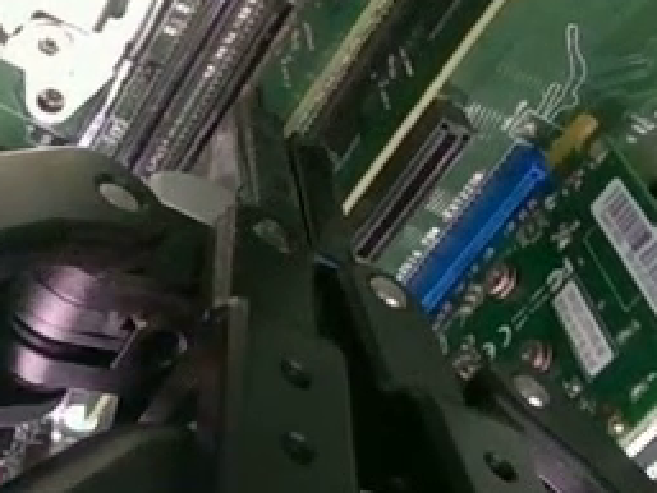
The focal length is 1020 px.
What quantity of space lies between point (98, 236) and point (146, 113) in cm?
8.8

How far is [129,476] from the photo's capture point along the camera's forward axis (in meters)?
0.083

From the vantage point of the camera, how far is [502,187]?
0.202m

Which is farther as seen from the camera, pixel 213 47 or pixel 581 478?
pixel 213 47

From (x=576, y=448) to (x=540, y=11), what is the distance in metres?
0.096

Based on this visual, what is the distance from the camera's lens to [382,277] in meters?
0.139

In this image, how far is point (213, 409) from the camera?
0.296 ft

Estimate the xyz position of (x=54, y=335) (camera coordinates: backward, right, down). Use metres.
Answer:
(-0.115, -0.032, 0.010)

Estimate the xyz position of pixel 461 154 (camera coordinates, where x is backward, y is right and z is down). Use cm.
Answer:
(-20.3, 2.5, -1.8)

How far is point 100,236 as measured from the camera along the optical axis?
10.9cm

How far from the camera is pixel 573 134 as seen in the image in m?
0.195

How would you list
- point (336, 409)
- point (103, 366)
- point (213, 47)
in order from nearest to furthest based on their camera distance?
point (336, 409) → point (103, 366) → point (213, 47)

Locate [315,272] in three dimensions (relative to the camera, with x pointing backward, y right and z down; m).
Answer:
(-0.133, -0.002, 0.003)

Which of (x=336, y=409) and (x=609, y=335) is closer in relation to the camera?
(x=336, y=409)

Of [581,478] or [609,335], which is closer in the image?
[581,478]

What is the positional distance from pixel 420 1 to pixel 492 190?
45 millimetres

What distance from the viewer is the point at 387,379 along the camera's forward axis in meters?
0.114

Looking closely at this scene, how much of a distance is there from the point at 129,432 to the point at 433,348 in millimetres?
49

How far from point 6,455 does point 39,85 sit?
0.302ft

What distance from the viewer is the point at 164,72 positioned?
18.8cm

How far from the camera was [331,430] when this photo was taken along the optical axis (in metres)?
0.093

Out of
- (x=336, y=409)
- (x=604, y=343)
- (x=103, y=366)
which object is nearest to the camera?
(x=336, y=409)
